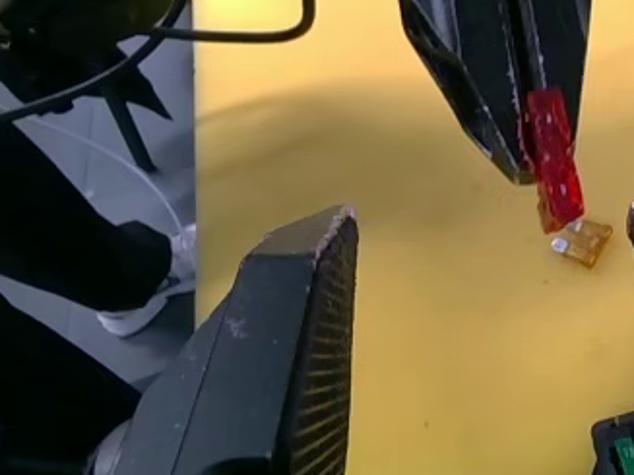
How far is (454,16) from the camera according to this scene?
11.5 cm

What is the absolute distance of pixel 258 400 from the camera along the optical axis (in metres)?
0.064

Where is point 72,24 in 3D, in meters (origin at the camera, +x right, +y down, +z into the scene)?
(-0.093, -0.082, 0.294)

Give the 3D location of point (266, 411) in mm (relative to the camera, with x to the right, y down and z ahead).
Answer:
(-4, 14, 63)

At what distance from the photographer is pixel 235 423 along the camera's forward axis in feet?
0.207

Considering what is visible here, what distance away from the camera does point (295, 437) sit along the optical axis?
64 mm

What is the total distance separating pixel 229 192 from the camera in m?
0.368

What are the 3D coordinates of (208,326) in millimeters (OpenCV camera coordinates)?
(-10, 8, 73)

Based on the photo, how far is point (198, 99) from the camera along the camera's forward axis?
408mm

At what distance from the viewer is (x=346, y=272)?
0.091m

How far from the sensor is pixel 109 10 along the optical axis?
0.293 metres

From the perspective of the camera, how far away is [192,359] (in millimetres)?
70
